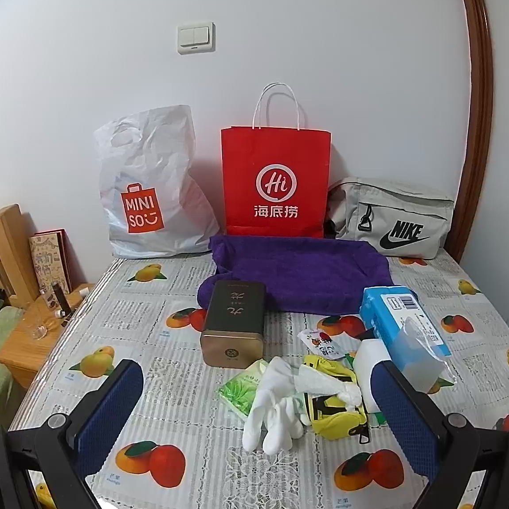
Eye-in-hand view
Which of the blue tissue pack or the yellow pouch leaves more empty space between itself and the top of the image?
The yellow pouch
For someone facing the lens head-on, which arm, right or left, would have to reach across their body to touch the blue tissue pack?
Right
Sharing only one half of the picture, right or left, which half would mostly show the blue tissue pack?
Right
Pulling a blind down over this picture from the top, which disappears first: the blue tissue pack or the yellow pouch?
The blue tissue pack
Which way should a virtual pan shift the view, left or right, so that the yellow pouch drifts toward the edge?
Left
